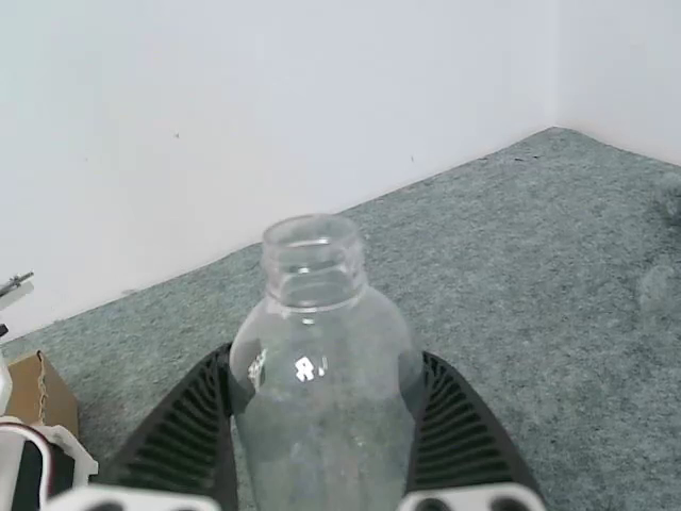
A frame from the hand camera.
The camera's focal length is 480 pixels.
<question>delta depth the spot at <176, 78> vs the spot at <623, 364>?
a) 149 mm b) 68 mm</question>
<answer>a</answer>
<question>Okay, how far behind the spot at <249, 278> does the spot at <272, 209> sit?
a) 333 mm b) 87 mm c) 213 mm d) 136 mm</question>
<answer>b</answer>
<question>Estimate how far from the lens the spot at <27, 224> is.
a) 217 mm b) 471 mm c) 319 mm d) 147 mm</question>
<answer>b</answer>
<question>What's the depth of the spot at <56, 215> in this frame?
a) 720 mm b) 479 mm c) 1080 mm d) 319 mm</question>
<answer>b</answer>
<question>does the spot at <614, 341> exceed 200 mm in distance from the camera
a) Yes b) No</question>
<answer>a</answer>
